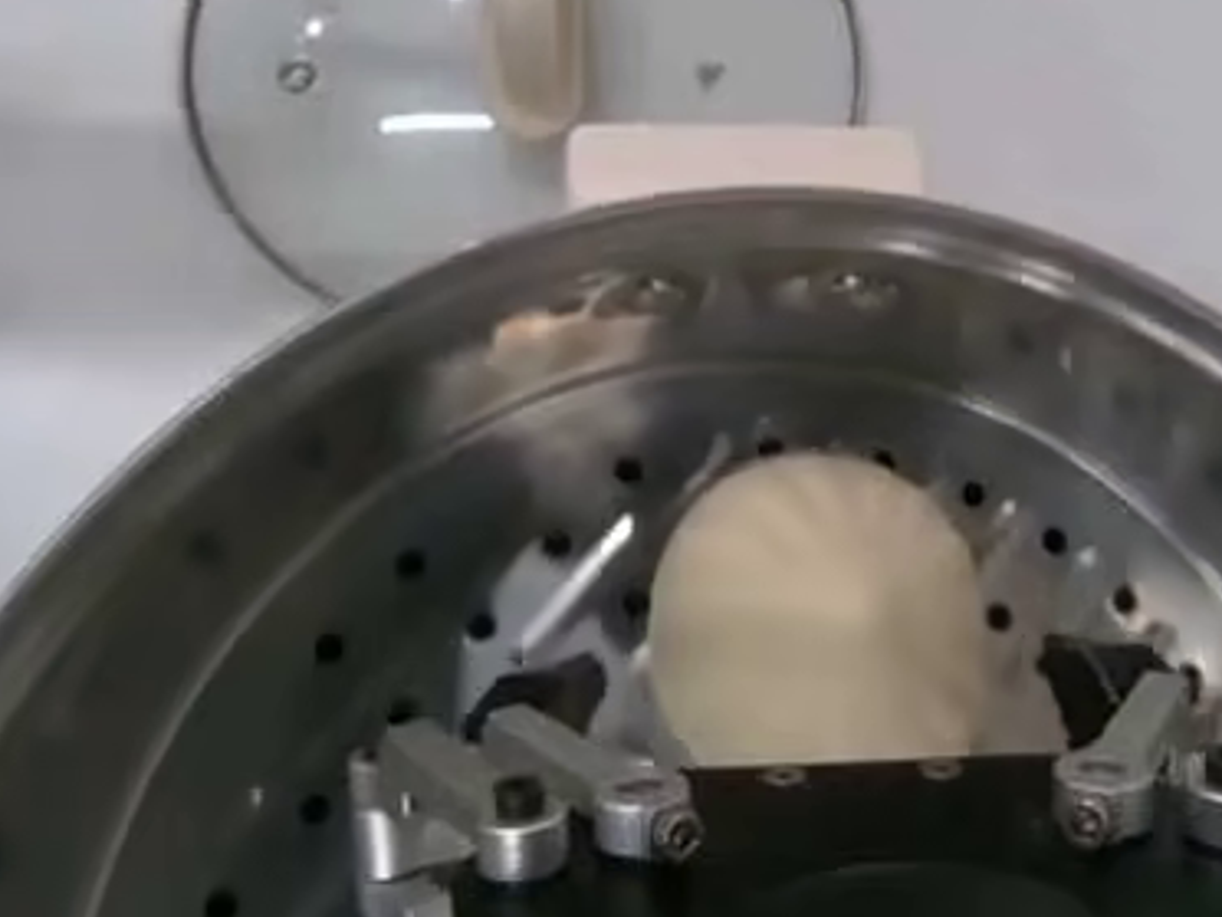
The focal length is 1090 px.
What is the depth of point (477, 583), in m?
0.248
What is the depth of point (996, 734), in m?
0.250
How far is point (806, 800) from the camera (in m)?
0.132
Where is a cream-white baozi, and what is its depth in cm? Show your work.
Pixel: (816, 609)
Edge pixels: (647, 615), (985, 598)
Apparent span = √((985 - 647)² + (615 - 598)²) = 338 px
Physical span ≈ 7.0 cm
Distance = focal length · physical span / apparent span = 1090 · 7.0 / 338 = 22.6 cm
